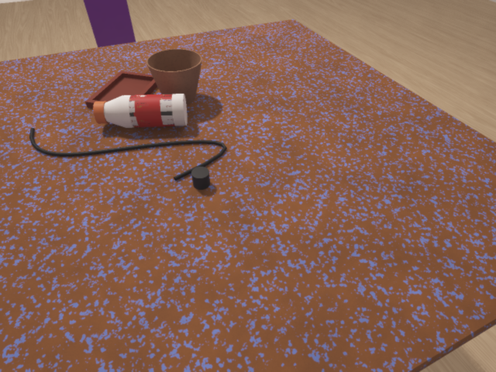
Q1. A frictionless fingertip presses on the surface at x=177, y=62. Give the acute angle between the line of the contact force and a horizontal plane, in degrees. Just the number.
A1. 14

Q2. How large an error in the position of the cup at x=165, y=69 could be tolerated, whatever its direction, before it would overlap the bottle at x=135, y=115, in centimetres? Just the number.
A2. 1.8

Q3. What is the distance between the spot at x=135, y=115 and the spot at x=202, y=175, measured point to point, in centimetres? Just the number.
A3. 14.5

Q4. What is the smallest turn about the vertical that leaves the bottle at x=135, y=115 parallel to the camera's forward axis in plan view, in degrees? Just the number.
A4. 84

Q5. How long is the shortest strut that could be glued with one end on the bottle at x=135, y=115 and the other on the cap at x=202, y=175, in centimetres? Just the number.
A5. 10.0

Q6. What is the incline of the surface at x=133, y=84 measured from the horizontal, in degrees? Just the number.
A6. 0

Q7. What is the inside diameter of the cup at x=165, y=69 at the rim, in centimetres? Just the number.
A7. 7.7

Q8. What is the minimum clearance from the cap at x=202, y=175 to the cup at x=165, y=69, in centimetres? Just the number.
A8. 15.9

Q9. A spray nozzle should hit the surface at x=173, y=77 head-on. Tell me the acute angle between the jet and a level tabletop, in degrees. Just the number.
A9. 12

